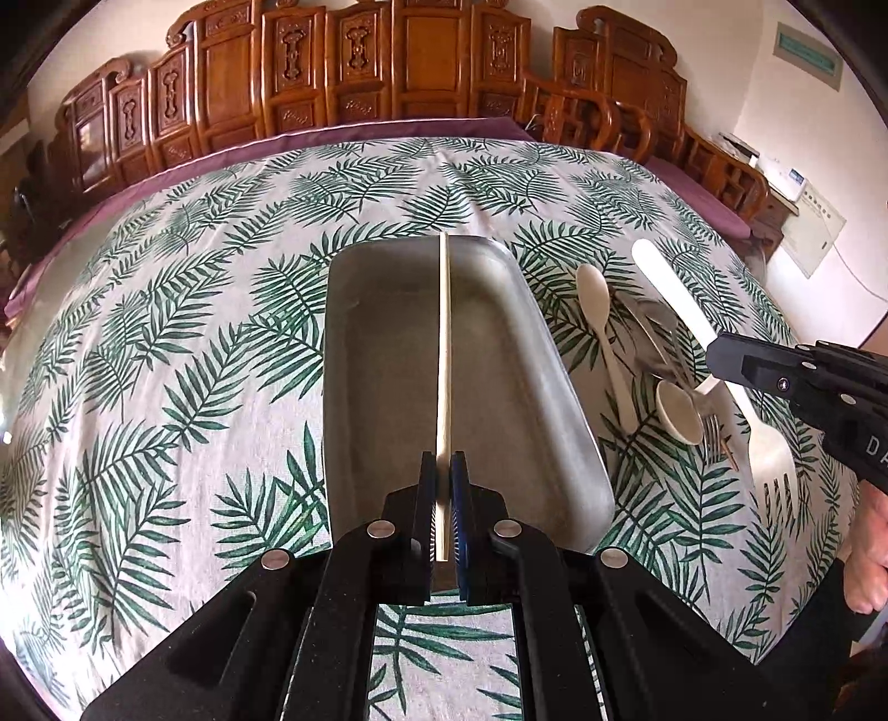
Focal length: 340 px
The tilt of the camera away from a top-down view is 36 deg.
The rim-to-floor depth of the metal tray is 5.1 cm.
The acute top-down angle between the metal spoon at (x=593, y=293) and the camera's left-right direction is 89 deg.
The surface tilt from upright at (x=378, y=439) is 89 deg.
